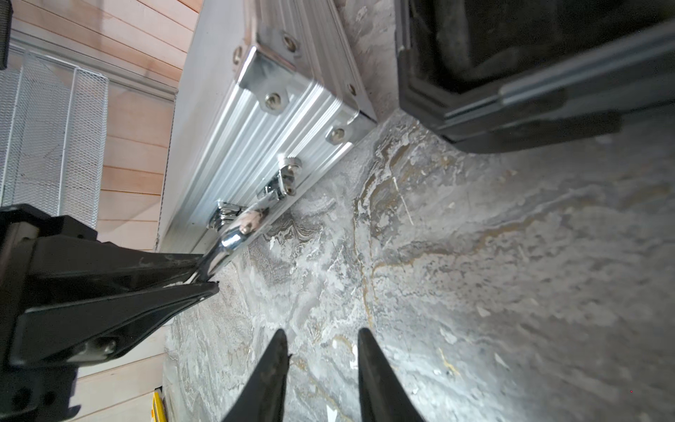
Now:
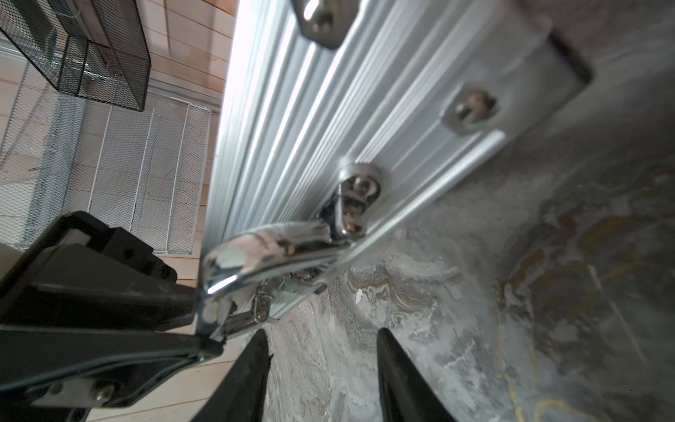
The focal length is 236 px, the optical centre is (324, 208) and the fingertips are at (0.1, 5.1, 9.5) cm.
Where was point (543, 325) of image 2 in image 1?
[375, 220]
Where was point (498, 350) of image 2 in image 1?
[354, 245]
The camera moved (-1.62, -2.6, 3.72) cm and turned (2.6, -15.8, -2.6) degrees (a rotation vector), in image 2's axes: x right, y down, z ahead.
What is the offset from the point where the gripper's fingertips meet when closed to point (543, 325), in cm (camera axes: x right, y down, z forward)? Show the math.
In image 1: (375, 220)
Lens distortion: small
With the camera's turn undone = (375, 220) rotated by (-2.6, 15.8, 2.6) degrees = (449, 237)
Parallax in x = 449 − 543 = -94 px
Pixels from centre = 449 − 324 = 125 px
Depth = (focal length × move right − pixels from centre × move ahead) ÷ parallax = (236 × (-1.62) − 125 × 3.72) ÷ (-94) = (-382.32 − 465) ÷ (-94) = -847.32 ÷ (-94) = 9.0 cm
Right of the camera ≈ 8.4 cm
Down from the camera ≈ 4.2 cm
Offset = (right, down, depth) − fingertips = (8.4, 4.2, 9.0) − (0.1, 5.1, 9.5) = (8.3, -0.9, -0.5) cm
Between the fingers? no
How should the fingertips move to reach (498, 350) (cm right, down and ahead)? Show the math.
In image 1: (354, 245)
Lens distortion: small
With the camera's turn undone = (354, 245) rotated by (-2.6, 15.8, 2.6) degrees = (423, 262)
Parallax in y = 262 − 350 = -88 px
Pixels from centre = 262 − 208 = 54 px
Depth = (focal length × move down − pixels from centre × move ahead) ÷ parallax = (236 × (-2.6) − 54 × 3.72) ÷ (-88) = (-613.6 − 200.88) ÷ (-88) = -814.48 ÷ (-88) = 9.3 cm
Right of the camera ≈ 6.9 cm
Down from the camera ≈ 5.2 cm
Offset = (right, down, depth) − fingertips = (6.9, 5.2, 9.3) − (0.1, 5.1, 9.5) = (6.8, 0.1, -0.2) cm
Between the fingers? no
